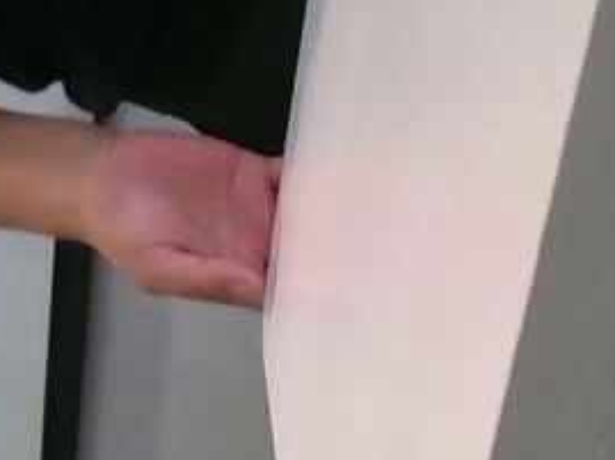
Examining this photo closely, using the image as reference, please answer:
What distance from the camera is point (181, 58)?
1.849 ft

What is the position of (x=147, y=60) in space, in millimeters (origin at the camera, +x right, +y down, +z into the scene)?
(-96, -101, 564)

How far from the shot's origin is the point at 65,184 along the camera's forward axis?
0.478 meters

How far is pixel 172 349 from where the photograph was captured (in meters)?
1.403

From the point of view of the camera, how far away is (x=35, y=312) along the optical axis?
1.373m

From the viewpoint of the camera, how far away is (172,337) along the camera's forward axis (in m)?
1.398

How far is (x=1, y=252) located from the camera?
4.436 ft

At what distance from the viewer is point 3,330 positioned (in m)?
1.375

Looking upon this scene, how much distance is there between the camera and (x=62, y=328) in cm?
137.2

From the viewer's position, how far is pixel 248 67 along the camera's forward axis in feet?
1.842
